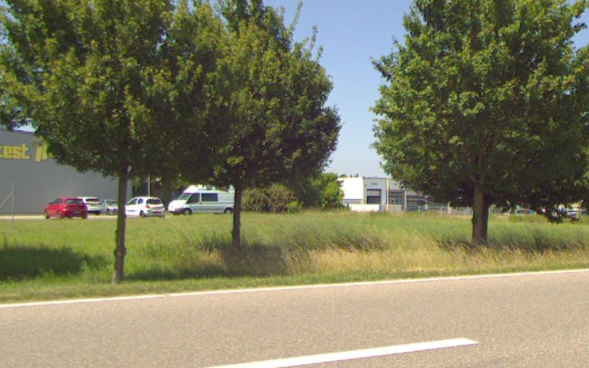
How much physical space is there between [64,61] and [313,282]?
6.39m

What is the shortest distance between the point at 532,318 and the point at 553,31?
459 inches

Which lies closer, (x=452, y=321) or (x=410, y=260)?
(x=452, y=321)

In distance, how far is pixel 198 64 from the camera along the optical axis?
1416 cm

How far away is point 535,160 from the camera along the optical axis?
921 inches

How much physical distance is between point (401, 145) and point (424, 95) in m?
1.69

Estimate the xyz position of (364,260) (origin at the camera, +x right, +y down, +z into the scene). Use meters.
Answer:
(1.39, 1.45, 14.11)

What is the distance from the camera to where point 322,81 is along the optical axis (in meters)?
21.0

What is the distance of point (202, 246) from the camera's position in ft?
71.1

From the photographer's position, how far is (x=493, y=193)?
77.8ft

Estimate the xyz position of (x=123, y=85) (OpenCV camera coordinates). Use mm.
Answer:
(-3021, -1679, 12841)

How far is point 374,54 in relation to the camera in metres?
20.8

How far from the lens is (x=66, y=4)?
13296mm

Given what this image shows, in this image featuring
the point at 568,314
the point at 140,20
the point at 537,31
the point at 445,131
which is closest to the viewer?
the point at 568,314

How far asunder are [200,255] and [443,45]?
8.62 meters

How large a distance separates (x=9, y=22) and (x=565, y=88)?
14.3 meters

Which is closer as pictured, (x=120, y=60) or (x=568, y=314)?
(x=568, y=314)

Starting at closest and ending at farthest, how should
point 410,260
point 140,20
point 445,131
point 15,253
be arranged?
point 410,260
point 140,20
point 445,131
point 15,253

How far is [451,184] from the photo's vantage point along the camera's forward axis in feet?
81.5

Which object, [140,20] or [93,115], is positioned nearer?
[93,115]

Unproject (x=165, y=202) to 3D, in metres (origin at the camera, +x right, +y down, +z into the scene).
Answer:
(-10.21, 1.40, 57.67)

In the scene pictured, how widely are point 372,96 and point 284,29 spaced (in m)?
4.36

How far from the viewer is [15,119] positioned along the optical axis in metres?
15.2
